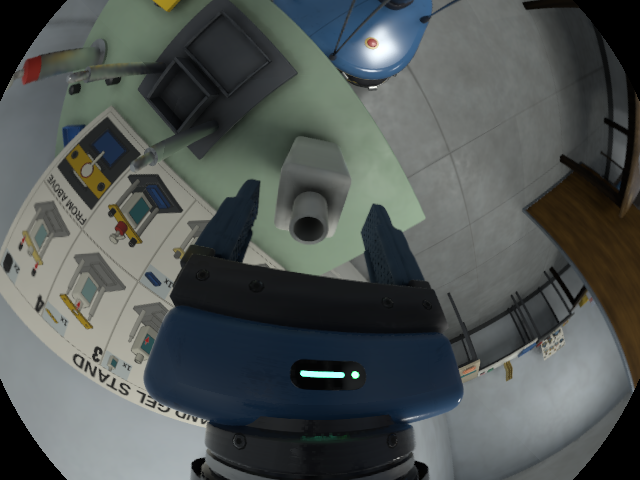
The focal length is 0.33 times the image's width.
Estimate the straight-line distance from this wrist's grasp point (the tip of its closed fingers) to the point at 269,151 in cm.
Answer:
11.7

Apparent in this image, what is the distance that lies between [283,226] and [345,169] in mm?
64

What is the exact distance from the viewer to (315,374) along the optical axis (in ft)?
0.140

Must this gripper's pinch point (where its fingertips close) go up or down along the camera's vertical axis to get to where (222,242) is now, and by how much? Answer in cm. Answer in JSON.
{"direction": "down", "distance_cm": 2.5}

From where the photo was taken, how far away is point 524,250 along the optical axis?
4.736ft

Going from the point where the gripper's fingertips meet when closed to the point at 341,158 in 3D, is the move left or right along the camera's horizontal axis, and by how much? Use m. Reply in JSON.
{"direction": "right", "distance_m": 0.022}

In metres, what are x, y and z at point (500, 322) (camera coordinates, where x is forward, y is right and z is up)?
(2.235, 2.810, -1.285)

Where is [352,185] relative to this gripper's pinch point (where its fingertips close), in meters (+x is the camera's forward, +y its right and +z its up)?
(0.098, 0.044, 0.043)

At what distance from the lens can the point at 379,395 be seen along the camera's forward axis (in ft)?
0.134

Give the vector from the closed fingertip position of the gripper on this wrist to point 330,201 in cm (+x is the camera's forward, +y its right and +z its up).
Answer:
(-0.5, 1.2, 0.3)

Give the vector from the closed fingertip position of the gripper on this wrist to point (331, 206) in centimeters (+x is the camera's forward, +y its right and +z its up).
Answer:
(-0.3, 1.2, 0.0)

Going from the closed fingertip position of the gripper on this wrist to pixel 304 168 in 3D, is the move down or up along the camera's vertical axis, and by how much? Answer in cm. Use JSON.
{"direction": "up", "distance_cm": 2.3}

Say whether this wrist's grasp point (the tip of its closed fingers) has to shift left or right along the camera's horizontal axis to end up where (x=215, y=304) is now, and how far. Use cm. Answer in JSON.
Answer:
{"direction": "left", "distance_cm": 2.5}

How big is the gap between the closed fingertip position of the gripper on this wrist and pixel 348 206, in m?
0.126

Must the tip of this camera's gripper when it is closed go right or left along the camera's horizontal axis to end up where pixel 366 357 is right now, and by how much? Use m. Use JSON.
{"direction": "right", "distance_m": 0.017}

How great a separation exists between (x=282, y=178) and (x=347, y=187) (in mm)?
45

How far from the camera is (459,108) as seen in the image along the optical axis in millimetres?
779

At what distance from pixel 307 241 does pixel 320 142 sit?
0.396 feet

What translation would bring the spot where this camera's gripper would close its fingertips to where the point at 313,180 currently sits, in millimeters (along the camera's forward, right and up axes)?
(-15, 0, 16)

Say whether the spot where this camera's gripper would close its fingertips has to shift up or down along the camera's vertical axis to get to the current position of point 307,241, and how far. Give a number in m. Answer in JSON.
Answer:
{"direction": "down", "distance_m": 0.025}
